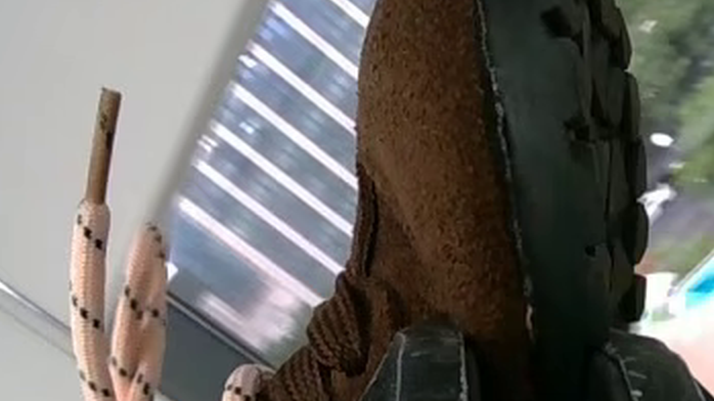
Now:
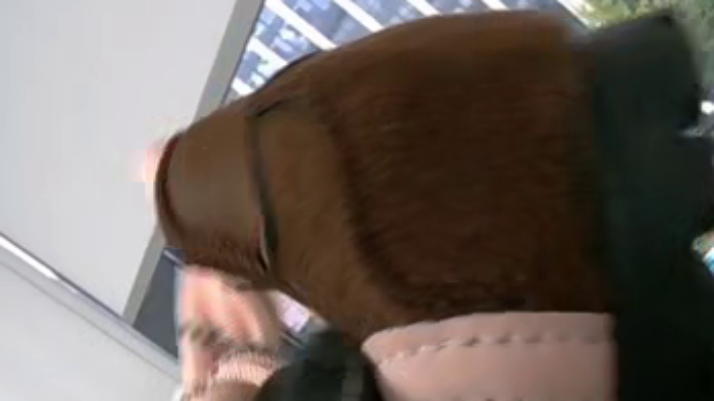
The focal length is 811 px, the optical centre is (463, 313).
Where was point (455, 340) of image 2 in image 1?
moved
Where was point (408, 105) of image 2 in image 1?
moved
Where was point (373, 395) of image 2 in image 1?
on the gripper
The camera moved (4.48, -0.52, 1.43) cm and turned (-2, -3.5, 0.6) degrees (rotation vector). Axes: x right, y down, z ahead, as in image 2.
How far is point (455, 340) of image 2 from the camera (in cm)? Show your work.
Same point in image 1: it moved, so can't triangulate
Depth by eye ~ 7.4 cm
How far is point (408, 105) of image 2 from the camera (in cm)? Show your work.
Same point in image 1: it moved, so can't triangulate
Depth by eye ~ 7.7 cm
